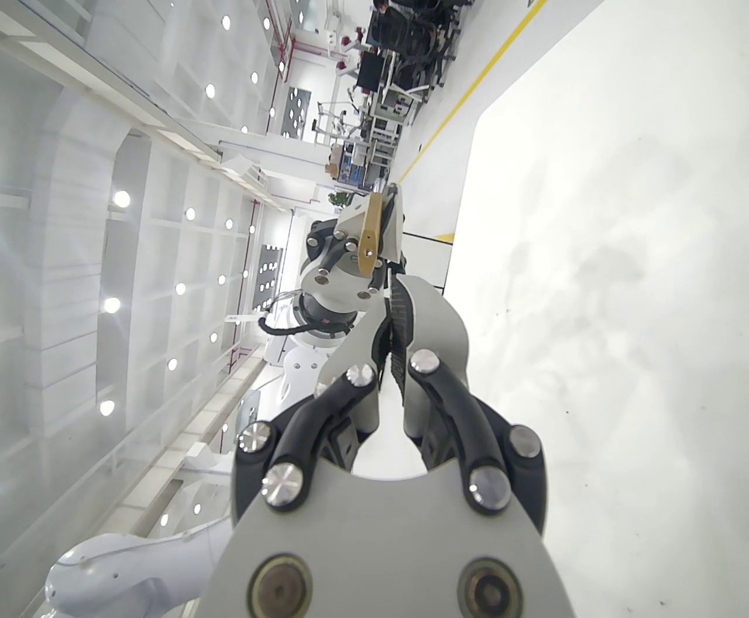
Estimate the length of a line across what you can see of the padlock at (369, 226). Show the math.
Physical size ≈ 5.4 cm
Edges: (364, 275), (374, 192)
Size in the image = √((374 − 364)² + (275 − 192)²) = 84 px
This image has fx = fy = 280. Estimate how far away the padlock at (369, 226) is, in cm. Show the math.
Depth = focal length × physical size ÷ size in the image = 280 × 5.4 ÷ 84 = 18.0 cm
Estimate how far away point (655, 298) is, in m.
0.186
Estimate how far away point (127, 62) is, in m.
2.490
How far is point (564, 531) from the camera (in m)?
0.218
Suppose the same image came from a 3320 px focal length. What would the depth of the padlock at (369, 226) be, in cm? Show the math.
Depth = focal length × physical size ÷ size in the image = 3320 × 5.4 ÷ 84 = 213.4 cm
